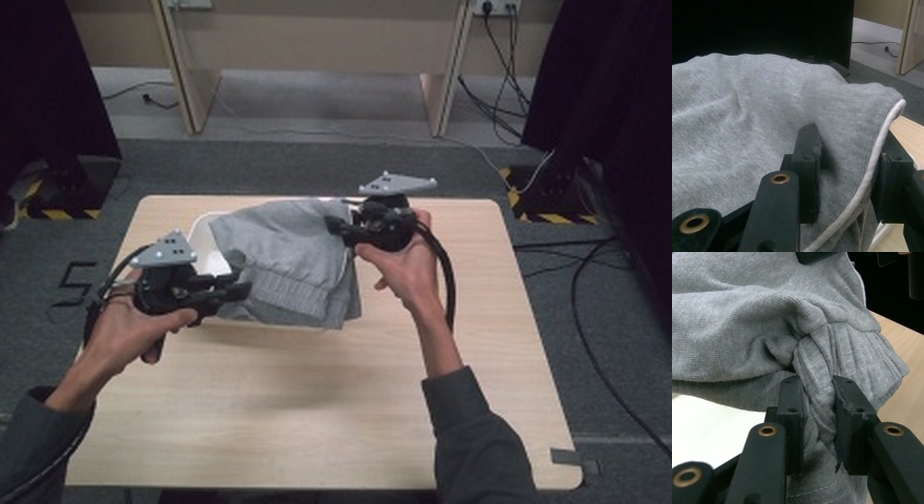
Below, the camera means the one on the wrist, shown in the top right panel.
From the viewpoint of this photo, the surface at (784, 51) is 1431mm away.
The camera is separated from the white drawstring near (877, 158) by 77mm.
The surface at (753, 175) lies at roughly 121mm from the camera.
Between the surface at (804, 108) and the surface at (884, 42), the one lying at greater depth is the surface at (884, 42).
